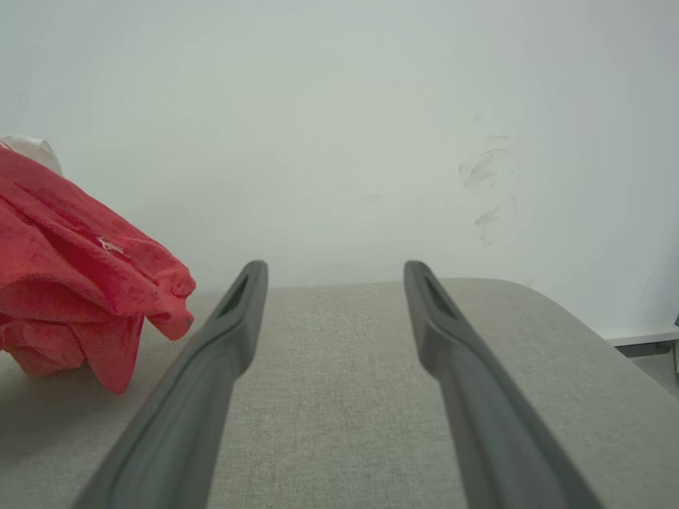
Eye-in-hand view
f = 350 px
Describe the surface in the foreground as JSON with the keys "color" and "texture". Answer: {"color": "grey", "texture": "woven fabric"}
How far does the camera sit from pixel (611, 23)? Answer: 52.8 centimetres.
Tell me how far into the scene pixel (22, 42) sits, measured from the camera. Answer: 47.2 centimetres.
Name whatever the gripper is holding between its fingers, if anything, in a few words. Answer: Nothing, it is empty.
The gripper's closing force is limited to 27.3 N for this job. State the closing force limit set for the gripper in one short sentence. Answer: The closing force limit is 27.3 N.
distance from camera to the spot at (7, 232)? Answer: 18.0 centimetres.
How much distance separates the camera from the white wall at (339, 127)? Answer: 55.7 centimetres.
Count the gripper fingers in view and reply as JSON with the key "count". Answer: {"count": 2}
